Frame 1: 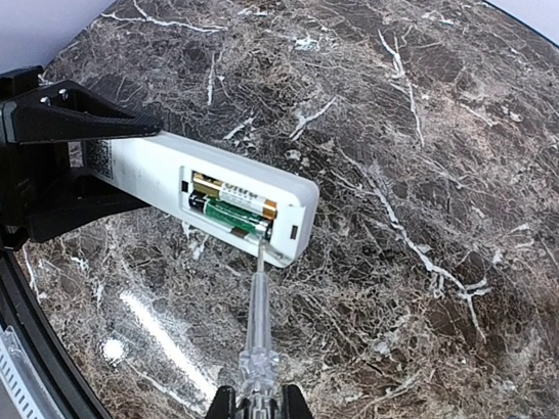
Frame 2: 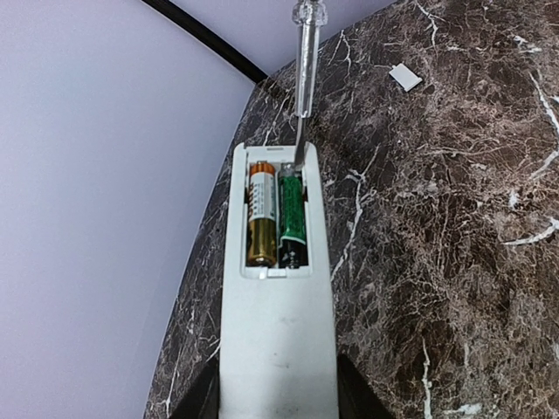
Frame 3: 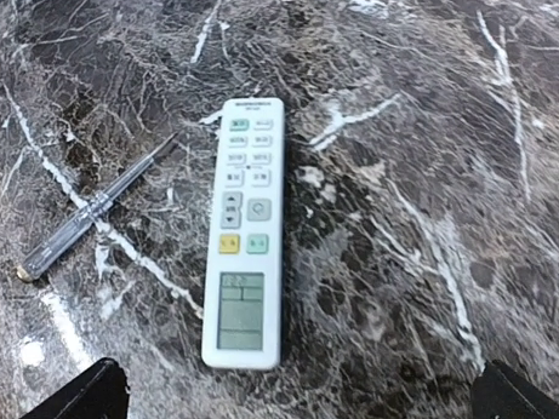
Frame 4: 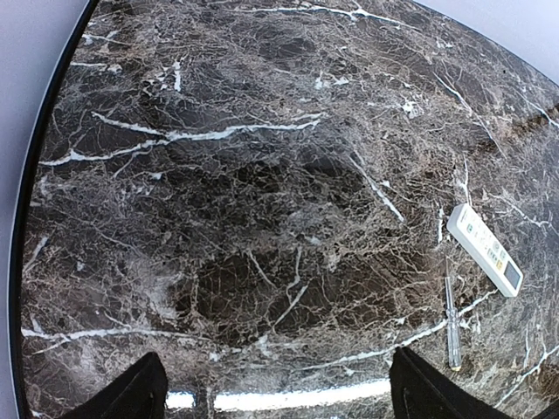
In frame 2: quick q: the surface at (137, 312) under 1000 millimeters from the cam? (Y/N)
Y

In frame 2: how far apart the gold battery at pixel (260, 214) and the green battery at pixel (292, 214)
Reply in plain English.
The segment joining the gold battery at pixel (260, 214) and the green battery at pixel (292, 214) has a length of 12 millimeters.

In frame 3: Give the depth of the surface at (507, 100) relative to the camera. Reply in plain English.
The z-distance from the camera to the surface at (507, 100) is 247 millimeters.

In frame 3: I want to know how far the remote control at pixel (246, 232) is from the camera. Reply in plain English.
The depth at the remote control at pixel (246, 232) is 204 millimeters.

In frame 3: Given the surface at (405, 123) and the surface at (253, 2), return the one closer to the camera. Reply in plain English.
Between the surface at (405, 123) and the surface at (253, 2), the lens is nearest to the surface at (405, 123).

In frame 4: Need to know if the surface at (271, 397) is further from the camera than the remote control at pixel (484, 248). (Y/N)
N

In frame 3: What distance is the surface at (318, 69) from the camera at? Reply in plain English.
The surface at (318, 69) is at a depth of 267 millimeters.

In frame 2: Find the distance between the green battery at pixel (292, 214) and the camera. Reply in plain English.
The distance between the lens and the green battery at pixel (292, 214) is 108 millimeters.

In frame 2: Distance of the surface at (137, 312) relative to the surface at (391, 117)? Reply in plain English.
Straight-line distance, the surface at (391, 117) to the surface at (137, 312): 540 millimeters.

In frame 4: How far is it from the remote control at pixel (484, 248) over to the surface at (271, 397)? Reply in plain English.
From the remote control at pixel (484, 248) to the surface at (271, 397) it is 275 millimeters.

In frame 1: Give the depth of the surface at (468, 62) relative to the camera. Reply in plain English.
The distance from the camera to the surface at (468, 62) comes out to 357 millimeters.

